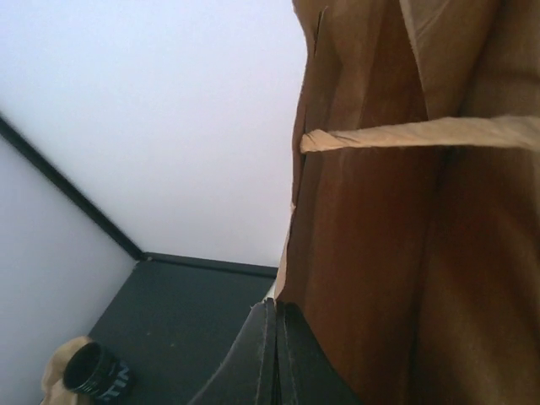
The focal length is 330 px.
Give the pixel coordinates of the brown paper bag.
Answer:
(396, 253)

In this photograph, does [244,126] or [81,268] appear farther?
[81,268]

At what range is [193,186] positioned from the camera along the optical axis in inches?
25.33

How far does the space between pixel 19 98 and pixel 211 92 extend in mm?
461

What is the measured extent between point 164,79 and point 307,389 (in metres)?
0.48

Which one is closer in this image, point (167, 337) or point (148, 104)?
point (148, 104)

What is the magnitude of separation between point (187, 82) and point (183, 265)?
1.824 ft

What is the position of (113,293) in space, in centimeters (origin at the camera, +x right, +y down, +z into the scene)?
(-45.0, 26.4, 96.5)

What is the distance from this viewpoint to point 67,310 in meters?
0.86

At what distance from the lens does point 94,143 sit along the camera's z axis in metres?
0.67

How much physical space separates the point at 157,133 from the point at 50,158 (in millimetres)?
411

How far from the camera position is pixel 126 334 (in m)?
0.78

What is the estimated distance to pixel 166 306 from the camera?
79.4 centimetres

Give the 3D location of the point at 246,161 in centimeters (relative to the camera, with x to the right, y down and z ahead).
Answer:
(-3.2, -6.7, 52.9)

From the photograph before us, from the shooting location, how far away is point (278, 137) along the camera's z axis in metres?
0.47

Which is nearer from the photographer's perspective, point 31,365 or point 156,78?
point 156,78

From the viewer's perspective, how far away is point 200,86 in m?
0.45

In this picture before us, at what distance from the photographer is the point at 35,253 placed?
31.35 inches
